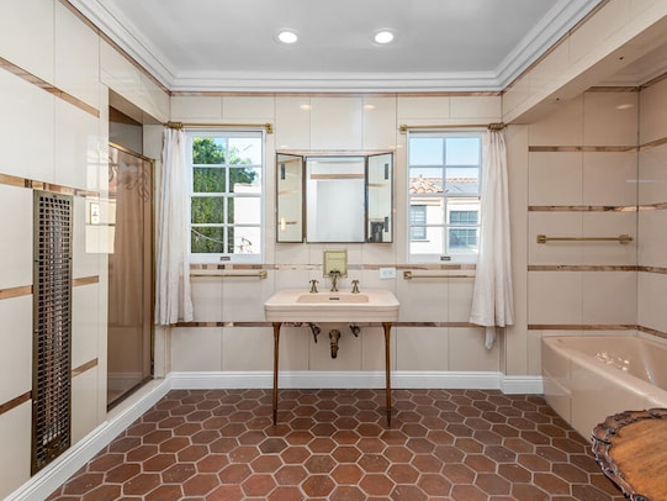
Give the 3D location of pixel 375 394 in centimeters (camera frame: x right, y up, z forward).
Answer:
(36, -122, 315)

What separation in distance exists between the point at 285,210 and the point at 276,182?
0.25 meters

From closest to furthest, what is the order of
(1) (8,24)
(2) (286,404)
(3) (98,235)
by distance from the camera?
1. (1) (8,24)
2. (3) (98,235)
3. (2) (286,404)

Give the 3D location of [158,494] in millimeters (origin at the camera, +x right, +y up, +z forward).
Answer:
(-900, -1253, 1933)

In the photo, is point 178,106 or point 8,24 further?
point 178,106

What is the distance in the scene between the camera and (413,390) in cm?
321

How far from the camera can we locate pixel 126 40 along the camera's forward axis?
249 cm

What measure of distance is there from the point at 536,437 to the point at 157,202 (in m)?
3.34

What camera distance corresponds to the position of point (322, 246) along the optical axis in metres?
3.26

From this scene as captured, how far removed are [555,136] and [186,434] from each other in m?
3.60

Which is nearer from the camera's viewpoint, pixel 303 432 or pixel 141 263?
pixel 303 432

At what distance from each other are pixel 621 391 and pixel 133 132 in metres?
3.83

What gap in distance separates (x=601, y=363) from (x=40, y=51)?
12.2 feet

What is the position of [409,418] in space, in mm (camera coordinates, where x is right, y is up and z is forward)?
(558, -1227, 2709)

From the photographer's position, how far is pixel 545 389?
9.77ft

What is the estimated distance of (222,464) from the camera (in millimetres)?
2178

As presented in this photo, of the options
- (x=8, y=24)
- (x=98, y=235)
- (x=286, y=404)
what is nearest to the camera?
(x=8, y=24)

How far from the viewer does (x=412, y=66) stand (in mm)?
2988

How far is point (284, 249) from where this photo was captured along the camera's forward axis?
3.25 m

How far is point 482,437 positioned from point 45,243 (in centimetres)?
278

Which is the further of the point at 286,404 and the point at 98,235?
the point at 286,404

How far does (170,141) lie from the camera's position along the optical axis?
10.1 ft

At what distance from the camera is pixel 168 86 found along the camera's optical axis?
316 cm
